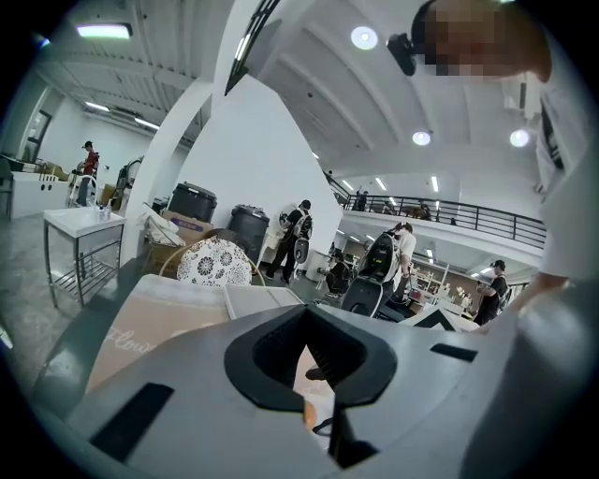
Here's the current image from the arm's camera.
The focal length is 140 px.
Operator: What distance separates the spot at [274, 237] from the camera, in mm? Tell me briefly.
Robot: From where the picture was taken, the spot at [274, 237] is about 2608mm away.
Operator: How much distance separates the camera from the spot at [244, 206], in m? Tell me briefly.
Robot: The spot at [244, 206] sits 1.963m from the camera.
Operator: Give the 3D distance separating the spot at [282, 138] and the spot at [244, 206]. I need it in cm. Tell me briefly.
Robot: A straight line from the spot at [282, 138] to the spot at [244, 206] would be 171.6cm long.
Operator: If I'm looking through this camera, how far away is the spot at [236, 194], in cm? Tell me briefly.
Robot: Looking through the camera, the spot at [236, 194] is about 228.2cm away.
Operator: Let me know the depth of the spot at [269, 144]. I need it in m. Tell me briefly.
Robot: The camera is separated from the spot at [269, 144] by 2.415m.
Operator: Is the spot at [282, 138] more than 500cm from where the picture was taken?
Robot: Nope.
